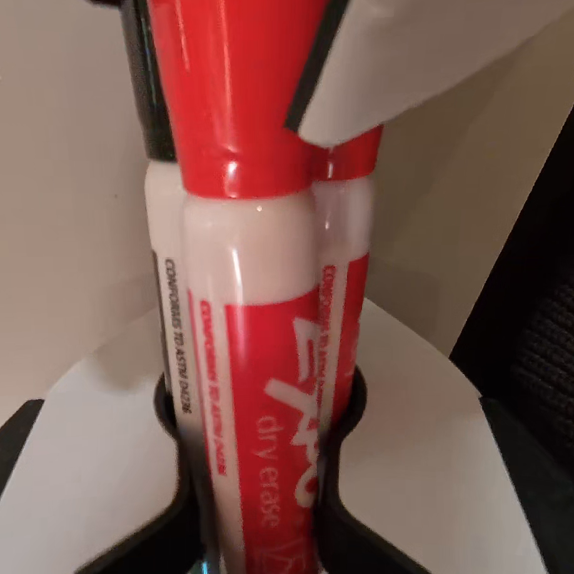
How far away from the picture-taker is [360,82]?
0.044 m

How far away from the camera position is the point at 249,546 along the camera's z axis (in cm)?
7.3

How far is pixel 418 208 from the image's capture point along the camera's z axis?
0.154 metres

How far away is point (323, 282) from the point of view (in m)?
0.074

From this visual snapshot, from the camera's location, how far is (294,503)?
0.072 m

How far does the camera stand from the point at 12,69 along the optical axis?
13.3 cm

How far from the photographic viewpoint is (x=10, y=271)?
141mm
